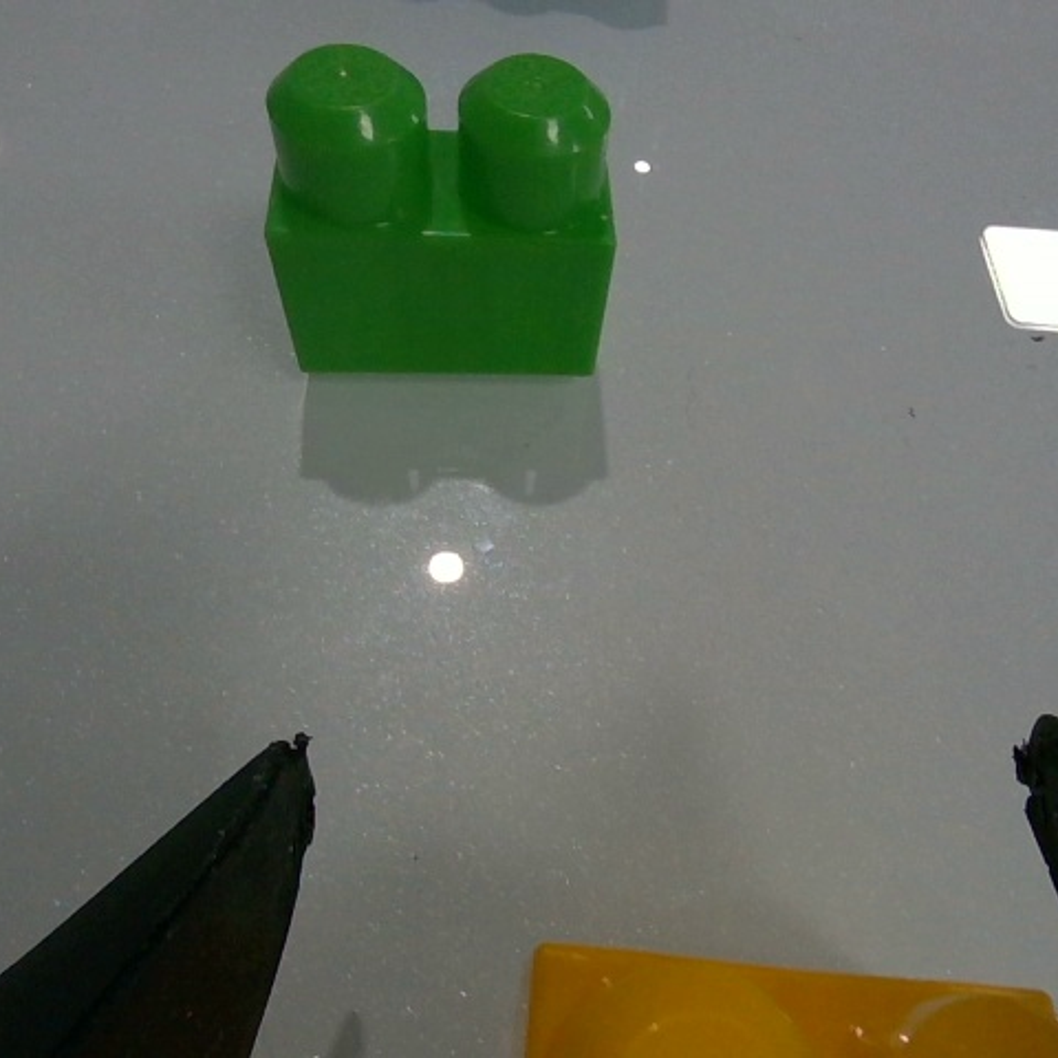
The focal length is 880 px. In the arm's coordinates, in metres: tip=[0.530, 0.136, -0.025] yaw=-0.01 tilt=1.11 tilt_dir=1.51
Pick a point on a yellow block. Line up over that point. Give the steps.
Yellow block: pixel (807, 1008)
Spot straight below the gripper: (576, 848)
Offset right in the picture ≈ 0.018 m
Offset up in the picture ≈ -0.028 m
Picture right, in the arm's axes = (cos(yaw), sin(yaw)) = (cos(-0.01), sin(-0.01)) = (1.000, -0.010)
Picture up, in the arm's axes = (-sin(yaw), cos(yaw)) = (0.010, 1.000)
Move = offset right × picture right + offset up × picture up = 0.018 × (1.000, -0.010) + (-0.028) × (0.010, 1.000) = (0.018, -0.028) m
New position = tip + move = (0.530, 0.136) + (0.018, -0.028) = (0.548, 0.108) m
Length of the move = √(0.018² + (-0.028)²) = 0.033 m
Lined up already (within 0.02 m)? 0.033 ≥ 0.02, so no
